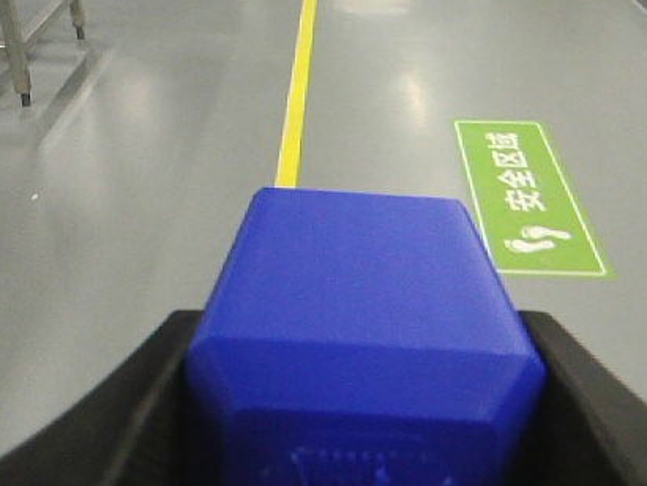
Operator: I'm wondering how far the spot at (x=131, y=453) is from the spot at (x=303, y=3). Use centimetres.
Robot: Roughly 327.1 cm.
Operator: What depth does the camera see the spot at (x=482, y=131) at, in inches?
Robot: Roughly 89.8 in.
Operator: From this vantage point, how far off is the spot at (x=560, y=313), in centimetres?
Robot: Roughly 162.4 cm.
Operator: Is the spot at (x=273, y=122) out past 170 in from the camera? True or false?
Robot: False.
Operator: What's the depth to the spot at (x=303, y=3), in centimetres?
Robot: Roughly 319.1 cm.
